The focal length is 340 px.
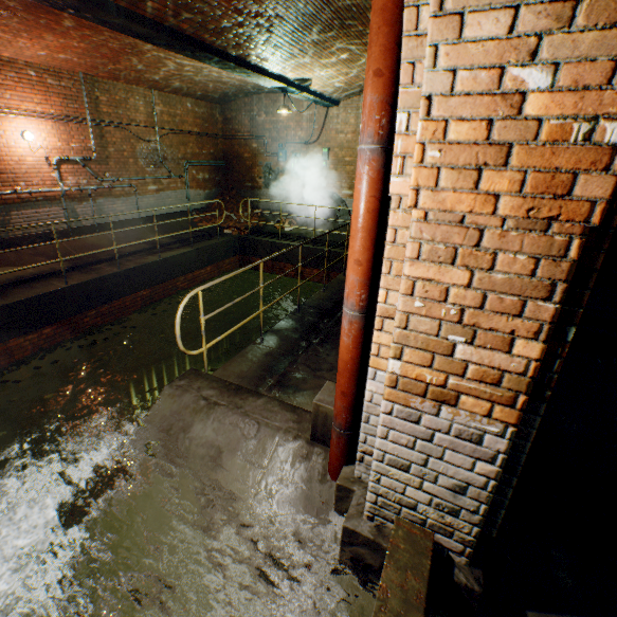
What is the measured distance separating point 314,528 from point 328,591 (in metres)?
0.39

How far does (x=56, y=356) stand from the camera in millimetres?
7139

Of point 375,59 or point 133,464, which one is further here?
point 133,464

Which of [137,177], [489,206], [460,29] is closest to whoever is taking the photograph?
[460,29]

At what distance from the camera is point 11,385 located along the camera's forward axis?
21.2ft

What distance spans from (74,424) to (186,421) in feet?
20.9

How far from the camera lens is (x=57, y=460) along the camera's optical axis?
25.3ft

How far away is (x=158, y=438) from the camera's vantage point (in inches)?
132

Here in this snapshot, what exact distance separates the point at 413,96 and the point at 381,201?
0.54 metres

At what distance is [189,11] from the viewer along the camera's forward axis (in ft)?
15.2

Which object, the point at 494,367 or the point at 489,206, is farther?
the point at 494,367

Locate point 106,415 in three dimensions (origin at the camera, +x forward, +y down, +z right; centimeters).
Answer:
(865, 274, -521)

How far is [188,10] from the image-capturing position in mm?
4614

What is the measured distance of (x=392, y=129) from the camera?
1.80m

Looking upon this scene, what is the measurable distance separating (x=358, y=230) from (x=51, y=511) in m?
9.28

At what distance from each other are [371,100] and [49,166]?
9584 millimetres

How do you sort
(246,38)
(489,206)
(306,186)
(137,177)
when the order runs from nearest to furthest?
(489,206), (246,38), (137,177), (306,186)

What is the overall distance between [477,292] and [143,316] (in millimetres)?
9108

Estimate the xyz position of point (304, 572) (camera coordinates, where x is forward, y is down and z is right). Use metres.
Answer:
(2.46, 1.86, -0.03)

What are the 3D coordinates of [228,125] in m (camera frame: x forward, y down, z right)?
(13.12, -7.30, -3.20)

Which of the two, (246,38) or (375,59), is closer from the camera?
(375,59)

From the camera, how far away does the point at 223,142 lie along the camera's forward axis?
13.5 meters

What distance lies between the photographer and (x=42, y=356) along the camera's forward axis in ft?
21.9
